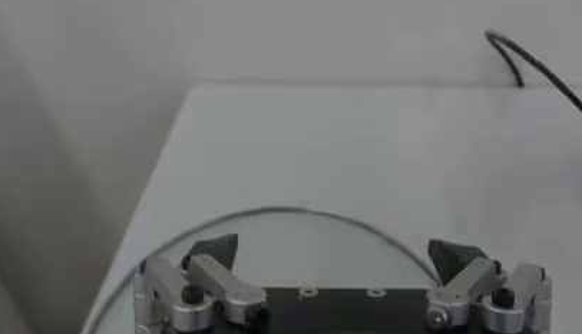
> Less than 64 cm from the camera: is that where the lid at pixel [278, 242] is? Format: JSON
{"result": true}
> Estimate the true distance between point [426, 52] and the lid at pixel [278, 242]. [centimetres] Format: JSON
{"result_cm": 33.5}
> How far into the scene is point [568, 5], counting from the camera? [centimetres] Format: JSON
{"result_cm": 54.6}
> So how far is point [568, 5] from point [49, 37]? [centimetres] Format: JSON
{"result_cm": 64.4}
